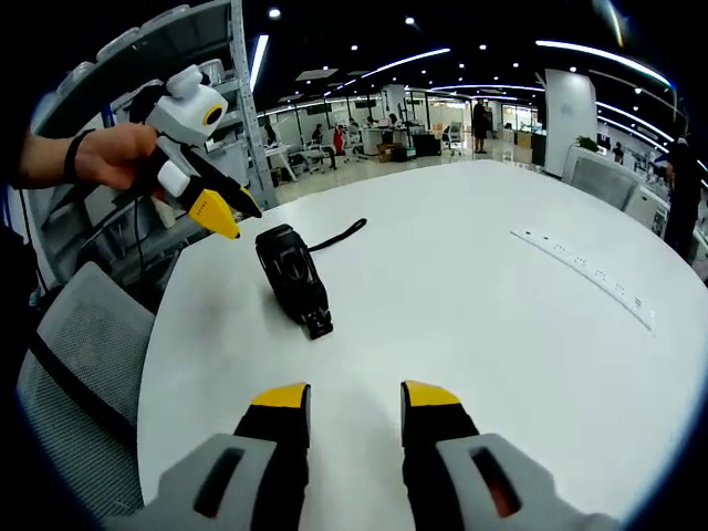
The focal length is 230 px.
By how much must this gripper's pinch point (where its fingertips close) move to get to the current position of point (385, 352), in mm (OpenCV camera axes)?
(18, 2, 58)

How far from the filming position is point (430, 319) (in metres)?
0.205

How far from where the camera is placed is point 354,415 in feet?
0.472

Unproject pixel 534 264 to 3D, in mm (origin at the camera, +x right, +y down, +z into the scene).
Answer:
(232, -12, 243)

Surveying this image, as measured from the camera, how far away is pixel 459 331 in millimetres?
189

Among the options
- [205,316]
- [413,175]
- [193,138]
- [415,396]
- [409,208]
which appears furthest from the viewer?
[413,175]

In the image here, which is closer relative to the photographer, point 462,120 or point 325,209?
point 325,209

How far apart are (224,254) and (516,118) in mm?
6795

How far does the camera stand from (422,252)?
28.7 cm

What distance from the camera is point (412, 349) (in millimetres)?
183

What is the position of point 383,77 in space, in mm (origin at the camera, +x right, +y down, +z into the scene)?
(645, -5052, 4434)

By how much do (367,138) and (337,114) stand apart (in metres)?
1.208

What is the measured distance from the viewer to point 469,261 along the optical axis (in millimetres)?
264

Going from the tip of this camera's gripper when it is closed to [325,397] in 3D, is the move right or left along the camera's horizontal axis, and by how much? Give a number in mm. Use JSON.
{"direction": "left", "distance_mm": 28}

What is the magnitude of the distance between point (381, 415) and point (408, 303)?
0.112 metres

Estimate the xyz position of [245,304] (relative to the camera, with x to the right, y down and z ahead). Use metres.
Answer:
(-0.131, 0.036, 0.247)

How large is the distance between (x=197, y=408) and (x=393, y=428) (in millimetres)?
166

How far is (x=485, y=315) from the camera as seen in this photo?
197 millimetres

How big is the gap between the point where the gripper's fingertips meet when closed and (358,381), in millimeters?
45

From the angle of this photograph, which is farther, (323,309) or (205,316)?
(205,316)

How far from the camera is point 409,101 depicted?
4681 mm

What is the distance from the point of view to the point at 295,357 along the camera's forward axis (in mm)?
187

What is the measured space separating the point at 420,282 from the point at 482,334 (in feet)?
0.291

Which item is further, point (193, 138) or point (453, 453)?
point (193, 138)

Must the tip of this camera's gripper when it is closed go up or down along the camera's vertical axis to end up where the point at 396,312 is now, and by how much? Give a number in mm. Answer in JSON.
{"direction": "up", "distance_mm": 26}

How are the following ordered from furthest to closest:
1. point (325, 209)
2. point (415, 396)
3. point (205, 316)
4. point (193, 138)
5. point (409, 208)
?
point (325, 209) → point (409, 208) → point (205, 316) → point (193, 138) → point (415, 396)

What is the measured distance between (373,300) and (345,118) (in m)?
6.026
